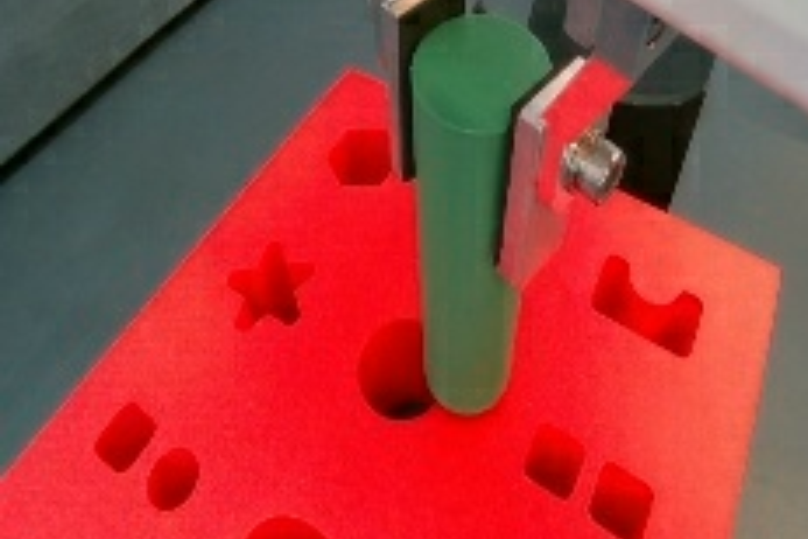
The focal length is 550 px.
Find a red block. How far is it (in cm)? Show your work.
Pixel: (316, 470)
Opposite edges: (85, 378), (734, 506)
Size in the image = √((734 − 85)² + (506 − 378)²) = 662 px
True size ≈ 24.0 cm
Depth = focal length × true size ÷ size in the image = 550 × 24.0 ÷ 662 = 19.9 cm
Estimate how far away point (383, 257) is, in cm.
23.7
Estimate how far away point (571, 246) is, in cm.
23.8
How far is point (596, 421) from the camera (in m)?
0.199
